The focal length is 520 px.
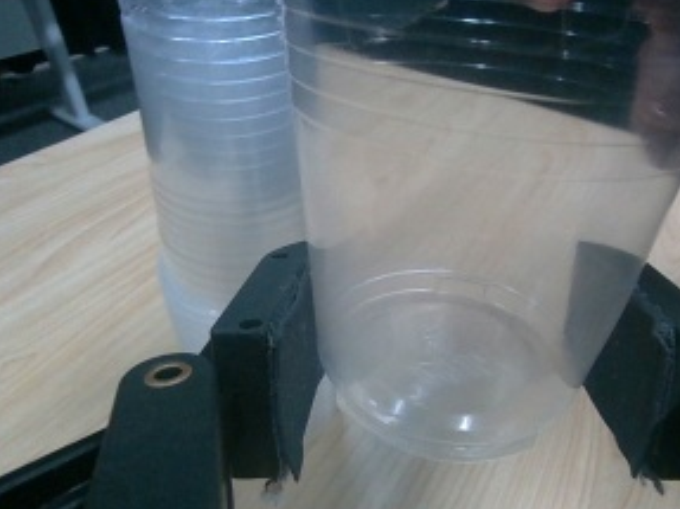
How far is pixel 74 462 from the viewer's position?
6.7 centimetres

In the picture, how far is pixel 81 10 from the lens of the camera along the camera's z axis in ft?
7.011

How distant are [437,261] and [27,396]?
267 mm

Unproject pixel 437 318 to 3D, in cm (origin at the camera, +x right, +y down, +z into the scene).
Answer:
(1.4, 0.9, 7.5)

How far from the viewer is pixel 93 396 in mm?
267

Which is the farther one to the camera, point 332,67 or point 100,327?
point 100,327

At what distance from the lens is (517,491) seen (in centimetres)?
22.0

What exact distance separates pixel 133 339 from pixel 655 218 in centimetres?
28.2

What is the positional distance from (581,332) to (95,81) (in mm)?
2283

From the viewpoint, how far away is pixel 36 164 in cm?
43.7

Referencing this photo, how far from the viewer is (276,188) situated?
0.534 feet

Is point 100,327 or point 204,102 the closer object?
point 204,102

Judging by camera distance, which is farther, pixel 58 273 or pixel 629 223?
pixel 58 273

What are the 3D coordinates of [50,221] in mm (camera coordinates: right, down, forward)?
(-197, -23, 379)

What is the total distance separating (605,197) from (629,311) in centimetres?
3.0

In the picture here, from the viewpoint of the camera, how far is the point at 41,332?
0.300 metres

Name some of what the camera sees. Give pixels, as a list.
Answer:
- clear plastic cup (479, 254)

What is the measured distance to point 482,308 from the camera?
0.235 ft
